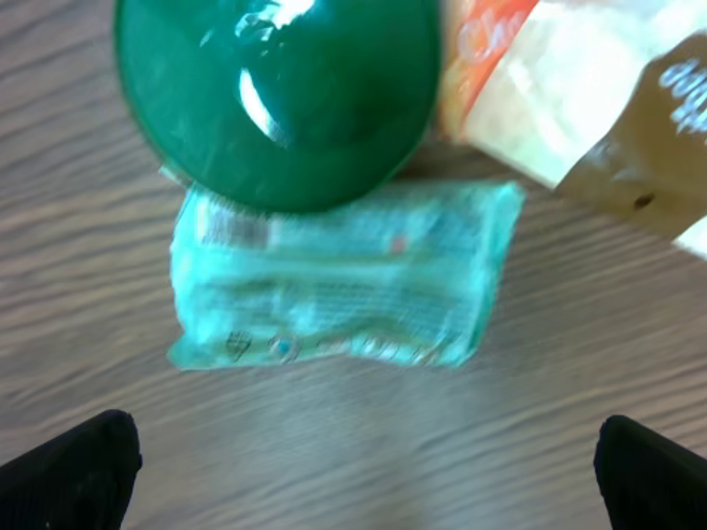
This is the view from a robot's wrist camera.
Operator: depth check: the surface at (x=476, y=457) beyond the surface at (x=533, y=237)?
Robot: Yes.
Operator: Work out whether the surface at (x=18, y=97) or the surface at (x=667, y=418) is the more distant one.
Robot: The surface at (x=667, y=418).
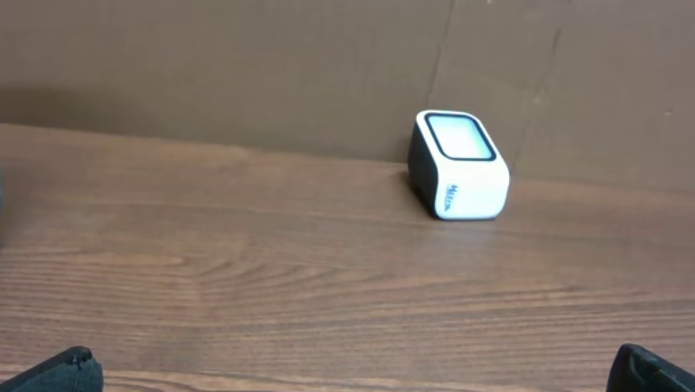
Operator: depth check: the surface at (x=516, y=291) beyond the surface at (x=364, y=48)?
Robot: No.
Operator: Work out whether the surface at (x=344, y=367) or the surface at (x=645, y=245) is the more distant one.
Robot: The surface at (x=645, y=245).
